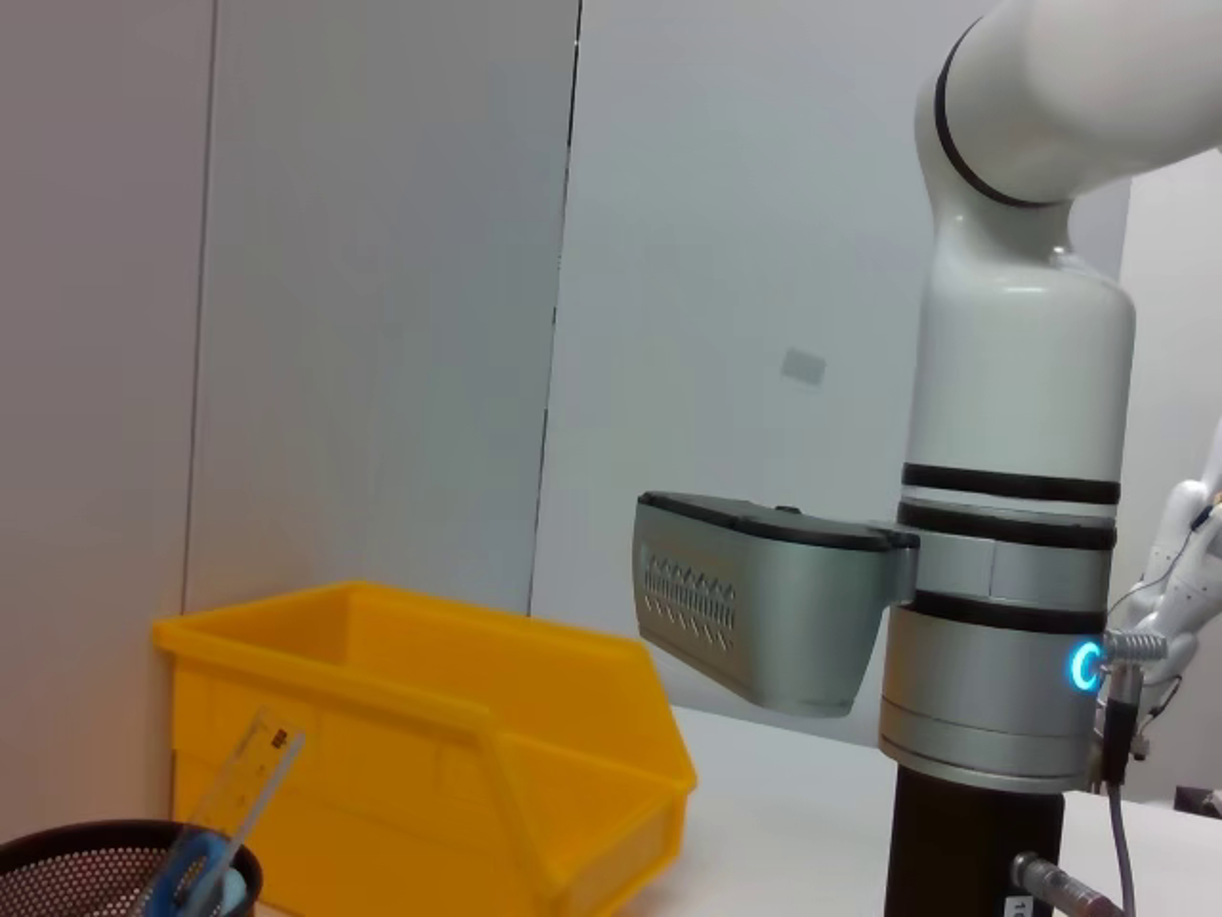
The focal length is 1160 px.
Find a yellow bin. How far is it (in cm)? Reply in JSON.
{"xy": [493, 765], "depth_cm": 44.4}
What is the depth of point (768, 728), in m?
0.828
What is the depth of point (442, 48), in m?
0.695
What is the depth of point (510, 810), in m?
0.442
